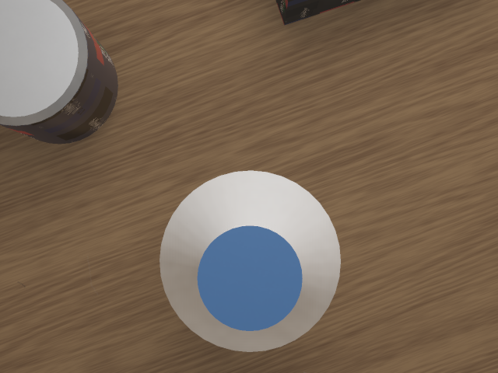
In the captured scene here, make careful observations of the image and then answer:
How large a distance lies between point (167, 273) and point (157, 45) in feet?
0.783

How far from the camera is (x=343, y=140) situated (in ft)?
1.797

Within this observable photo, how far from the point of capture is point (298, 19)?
546mm

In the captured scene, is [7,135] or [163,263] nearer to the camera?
[163,263]

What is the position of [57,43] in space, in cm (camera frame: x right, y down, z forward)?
(-9.9, -7.4, 44.0)

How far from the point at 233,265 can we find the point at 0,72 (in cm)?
24.4

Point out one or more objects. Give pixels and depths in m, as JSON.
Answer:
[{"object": "can", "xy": [52, 73], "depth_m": 0.439}]

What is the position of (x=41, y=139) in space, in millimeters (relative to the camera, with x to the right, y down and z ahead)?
(-125, -28, 517)

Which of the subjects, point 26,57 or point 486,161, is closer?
point 26,57

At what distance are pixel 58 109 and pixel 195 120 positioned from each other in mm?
124

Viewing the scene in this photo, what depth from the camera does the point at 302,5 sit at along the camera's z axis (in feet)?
1.677

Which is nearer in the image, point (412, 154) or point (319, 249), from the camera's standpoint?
point (319, 249)

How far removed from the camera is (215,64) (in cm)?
55.0

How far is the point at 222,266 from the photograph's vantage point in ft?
0.801

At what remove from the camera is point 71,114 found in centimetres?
46.6

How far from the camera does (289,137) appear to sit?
54.8 centimetres

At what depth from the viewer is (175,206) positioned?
1.792ft

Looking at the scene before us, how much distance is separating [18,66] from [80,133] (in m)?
0.089
